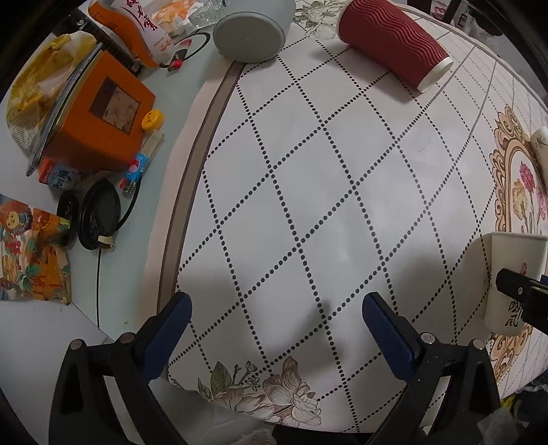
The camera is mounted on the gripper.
dotted-diamond tablecloth in frame = yes
